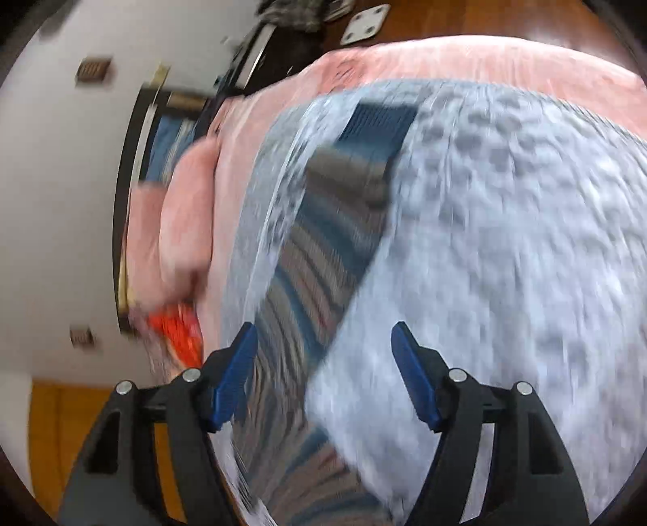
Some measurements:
the surface at (333, 468) depth (centimeters) = 24.9
est. distance the surface at (348, 172) to the surface at (447, 68) (centimeters) = 17.0
the surface at (371, 154) distance from the surface at (313, 374) (centimeters) = 26.9
distance from camera to the surface at (313, 374) (centimeters) = 29.3
farthest of the surface at (337, 272) and the surface at (368, 381) = surface at (337, 272)
the surface at (348, 172) z-depth (centimeters) = 26.7
